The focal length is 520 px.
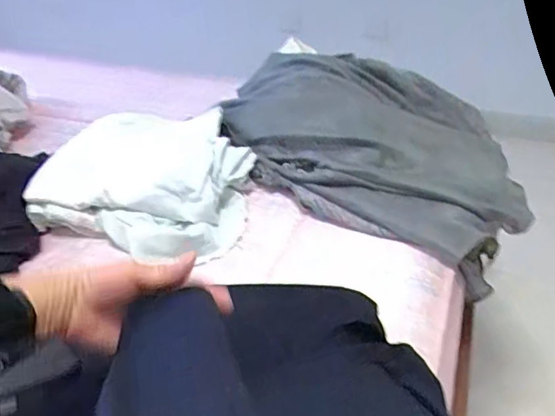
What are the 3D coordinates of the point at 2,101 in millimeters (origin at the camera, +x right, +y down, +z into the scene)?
(-457, -176, 862)

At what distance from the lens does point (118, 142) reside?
31.69 inches

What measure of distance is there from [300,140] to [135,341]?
45.6 centimetres

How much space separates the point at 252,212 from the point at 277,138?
0.133m

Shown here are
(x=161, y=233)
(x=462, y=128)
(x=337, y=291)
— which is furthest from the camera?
(x=462, y=128)

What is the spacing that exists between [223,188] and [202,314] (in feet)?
1.054

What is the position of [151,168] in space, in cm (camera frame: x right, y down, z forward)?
(-20.9, -6.5, 86.3)

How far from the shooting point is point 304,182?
2.518ft

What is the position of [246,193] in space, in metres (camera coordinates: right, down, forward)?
(-0.047, -0.022, 0.778)

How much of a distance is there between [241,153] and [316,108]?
13.7 cm

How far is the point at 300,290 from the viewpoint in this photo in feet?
1.978

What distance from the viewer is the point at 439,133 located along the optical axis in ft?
2.699

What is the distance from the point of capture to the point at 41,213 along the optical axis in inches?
27.54

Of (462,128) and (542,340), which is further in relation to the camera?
(542,340)

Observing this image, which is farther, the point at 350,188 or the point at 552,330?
the point at 552,330

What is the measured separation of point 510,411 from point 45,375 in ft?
3.686

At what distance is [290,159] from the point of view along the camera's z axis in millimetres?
798

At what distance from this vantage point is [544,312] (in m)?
1.273

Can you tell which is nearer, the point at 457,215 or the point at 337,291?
the point at 337,291

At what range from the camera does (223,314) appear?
470mm

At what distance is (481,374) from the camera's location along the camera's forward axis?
1.225 meters

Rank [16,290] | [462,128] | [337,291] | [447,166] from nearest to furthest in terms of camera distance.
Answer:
[16,290], [337,291], [447,166], [462,128]

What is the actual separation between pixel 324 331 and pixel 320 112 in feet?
1.259
